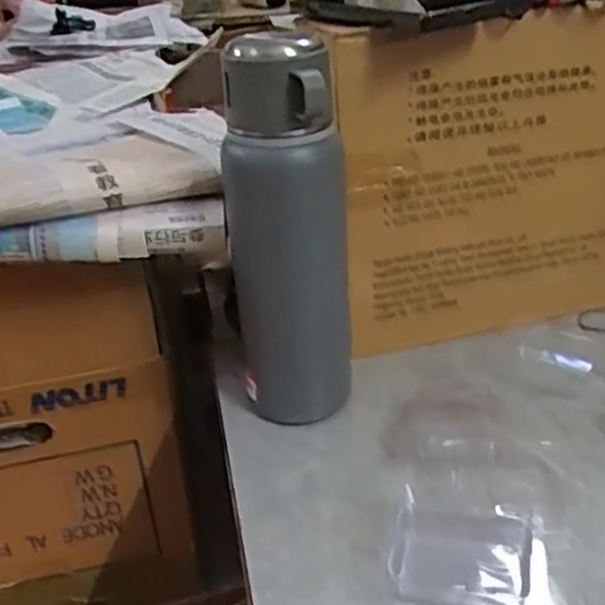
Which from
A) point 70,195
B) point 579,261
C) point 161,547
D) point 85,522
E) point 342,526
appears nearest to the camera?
point 342,526

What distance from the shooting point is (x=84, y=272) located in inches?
23.89

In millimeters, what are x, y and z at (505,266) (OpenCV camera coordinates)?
(179, -32, 636)

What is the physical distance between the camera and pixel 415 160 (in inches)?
22.34

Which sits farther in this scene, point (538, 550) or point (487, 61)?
point (487, 61)

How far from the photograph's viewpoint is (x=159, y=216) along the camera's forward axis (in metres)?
0.54

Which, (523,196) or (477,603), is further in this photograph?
(523,196)

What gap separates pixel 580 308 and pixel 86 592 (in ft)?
1.94

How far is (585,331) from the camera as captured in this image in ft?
2.14

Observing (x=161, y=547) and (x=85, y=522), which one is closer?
(x=85, y=522)

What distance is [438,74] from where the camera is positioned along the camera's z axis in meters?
0.54

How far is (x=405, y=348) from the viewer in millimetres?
642

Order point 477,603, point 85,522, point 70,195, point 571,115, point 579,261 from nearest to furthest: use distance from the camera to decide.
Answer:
1. point 477,603
2. point 70,195
3. point 571,115
4. point 579,261
5. point 85,522

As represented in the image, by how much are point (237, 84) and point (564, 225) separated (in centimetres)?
32.6

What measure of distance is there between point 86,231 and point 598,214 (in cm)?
42.6

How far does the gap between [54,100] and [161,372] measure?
0.46 m

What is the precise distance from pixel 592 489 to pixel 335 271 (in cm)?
22.7

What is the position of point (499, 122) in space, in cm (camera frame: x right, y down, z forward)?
(15.4, -14.1, 56.6)

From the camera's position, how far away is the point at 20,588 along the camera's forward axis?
76.8 cm

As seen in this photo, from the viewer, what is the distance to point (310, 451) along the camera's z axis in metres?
0.53

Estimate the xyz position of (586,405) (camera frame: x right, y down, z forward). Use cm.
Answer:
(22.3, 8.1, 56.5)

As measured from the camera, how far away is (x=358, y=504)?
481 mm

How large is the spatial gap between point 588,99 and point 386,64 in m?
0.18
